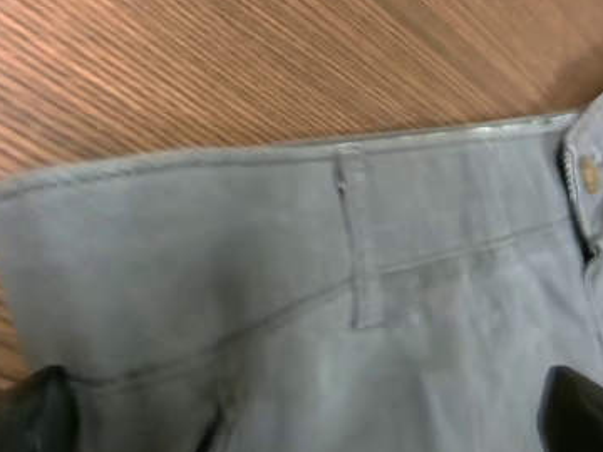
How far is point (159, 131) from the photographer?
0.420 ft

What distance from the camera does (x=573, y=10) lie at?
0.242 metres

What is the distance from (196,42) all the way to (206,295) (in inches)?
2.46

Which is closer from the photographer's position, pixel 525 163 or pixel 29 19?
pixel 29 19

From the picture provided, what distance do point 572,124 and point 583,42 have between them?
6.5 cm

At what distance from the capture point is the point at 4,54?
4.33 inches

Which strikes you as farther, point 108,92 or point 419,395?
point 419,395

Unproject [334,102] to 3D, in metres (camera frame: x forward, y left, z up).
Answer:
(0.158, -0.010, 0.036)

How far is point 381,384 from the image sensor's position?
0.150m

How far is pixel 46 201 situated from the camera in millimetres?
111

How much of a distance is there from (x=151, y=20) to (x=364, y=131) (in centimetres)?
6.9

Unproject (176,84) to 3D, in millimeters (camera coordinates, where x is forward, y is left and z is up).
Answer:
(131, 30, 34)

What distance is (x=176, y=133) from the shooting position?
5.13 inches

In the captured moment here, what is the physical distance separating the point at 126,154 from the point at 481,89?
135 millimetres

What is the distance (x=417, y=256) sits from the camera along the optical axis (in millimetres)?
159

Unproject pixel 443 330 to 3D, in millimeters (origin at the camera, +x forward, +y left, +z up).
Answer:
(163, -42, -31)

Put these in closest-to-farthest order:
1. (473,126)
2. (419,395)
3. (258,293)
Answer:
1. (258,293)
2. (419,395)
3. (473,126)

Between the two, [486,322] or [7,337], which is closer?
[7,337]

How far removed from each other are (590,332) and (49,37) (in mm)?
204

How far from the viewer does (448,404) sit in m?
0.160

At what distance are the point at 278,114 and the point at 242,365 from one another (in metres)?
0.066

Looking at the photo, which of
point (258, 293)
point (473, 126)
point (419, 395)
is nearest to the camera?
point (258, 293)

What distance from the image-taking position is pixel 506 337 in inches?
7.01
